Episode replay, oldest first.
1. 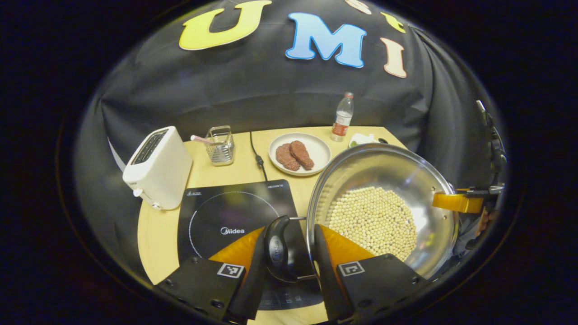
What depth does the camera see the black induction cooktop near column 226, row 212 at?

28.1 cm

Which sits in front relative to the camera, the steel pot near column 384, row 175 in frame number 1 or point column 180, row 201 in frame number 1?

The steel pot near column 384, row 175 in frame number 1

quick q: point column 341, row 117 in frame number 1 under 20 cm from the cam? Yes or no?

No

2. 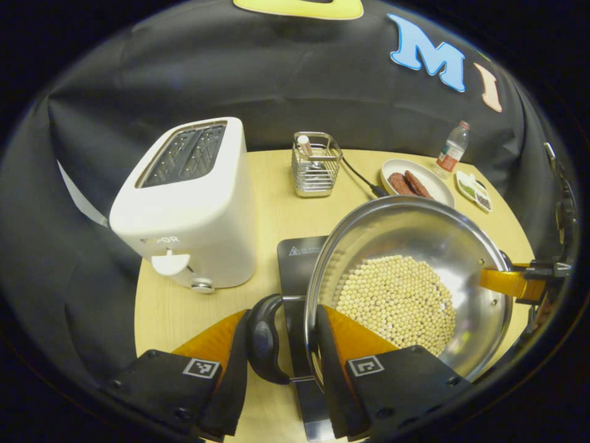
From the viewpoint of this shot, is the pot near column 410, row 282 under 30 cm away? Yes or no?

Yes

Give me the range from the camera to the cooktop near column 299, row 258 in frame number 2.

23.7 cm

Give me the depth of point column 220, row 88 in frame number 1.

41.7 cm

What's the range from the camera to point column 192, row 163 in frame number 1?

45.3 cm

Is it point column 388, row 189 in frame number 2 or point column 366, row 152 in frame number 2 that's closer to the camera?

Point column 388, row 189 in frame number 2

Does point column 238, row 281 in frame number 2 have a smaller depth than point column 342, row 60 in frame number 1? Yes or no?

Yes

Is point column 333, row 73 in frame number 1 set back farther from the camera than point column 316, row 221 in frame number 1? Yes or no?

Yes

